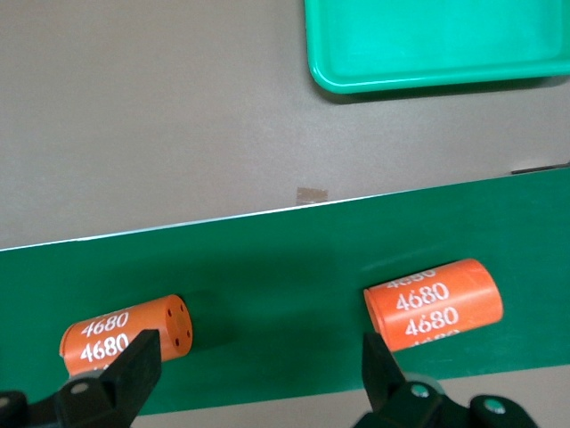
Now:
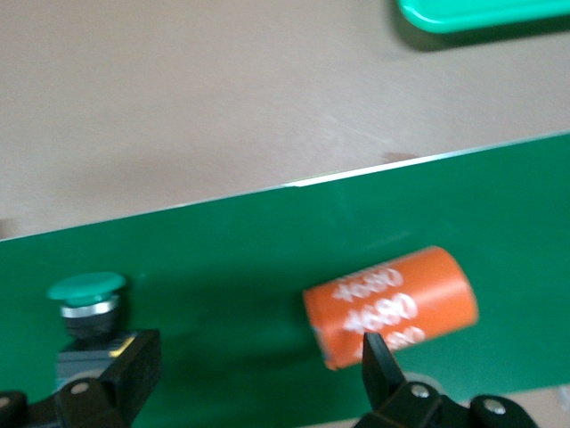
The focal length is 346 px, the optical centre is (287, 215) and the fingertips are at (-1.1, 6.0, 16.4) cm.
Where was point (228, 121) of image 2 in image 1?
[170, 155]
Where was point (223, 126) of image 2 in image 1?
[165, 159]
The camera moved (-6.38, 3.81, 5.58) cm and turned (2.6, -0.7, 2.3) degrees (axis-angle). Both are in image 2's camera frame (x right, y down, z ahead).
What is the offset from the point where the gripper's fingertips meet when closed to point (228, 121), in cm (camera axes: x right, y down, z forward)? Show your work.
Match in image 1: (170, 155)
Lens distortion: small
With the camera's turn undone = (170, 155) rotated by (-2.6, 0.7, -2.3) degrees = (173, 176)
Shift in x = 173 - 228 = -55 px
Pixels from centre = 173 - 287 = -114 px
Depth = (focal length · move right - pixels from centre · move ahead) / shift = (346 · (-6.38) - (-114) · 5.58) / (-55) = (-2207.48 - (-636.12)) / (-55) = -1571.36 / (-55) = 28.6 cm
Right of the camera = (x - centre x) · depth / focal length = (228 - 287) · 28.6 / 346 = -4.9 cm
Down from the camera = (y - centre y) · depth / focal length = (121 - 215) · 28.6 / 346 = -7.8 cm
From the fingertips = (right, down, depth) - fingertips = (-4.9, -7.8, 28.6) - (-1.1, 6.0, 16.4) = (-3.8, -13.8, 12.2) cm
Is that point where the fingertips would close? no
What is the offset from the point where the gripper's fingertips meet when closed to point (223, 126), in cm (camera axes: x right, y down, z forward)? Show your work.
Match in image 1: (165, 159)
Lens distortion: small
With the camera's turn undone = (165, 159) rotated by (-2.6, 0.7, -2.3) degrees = (169, 180)
Shift in x = 169 - 223 = -54 px
Pixels from centre = 169 - 287 = -118 px
Depth = (focal length · move right - pixels from centre · move ahead) / shift = (346 · (-6.38) - (-118) · 5.58) / (-54) = (-2207.48 - (-658.44)) / (-54) = -1549.04 / (-54) = 28.7 cm
Right of the camera = (x - centre x) · depth / focal length = (223 - 287) · 28.7 / 346 = -5.3 cm
Down from the camera = (y - centre y) · depth / focal length = (126 - 215) · 28.7 / 346 = -7.4 cm
From the fingertips = (right, down, depth) - fingertips = (-5.3, -7.4, 28.7) - (-1.1, 6.0, 16.4) = (-4.2, -13.4, 12.3) cm
Is that point where the fingertips would close? no
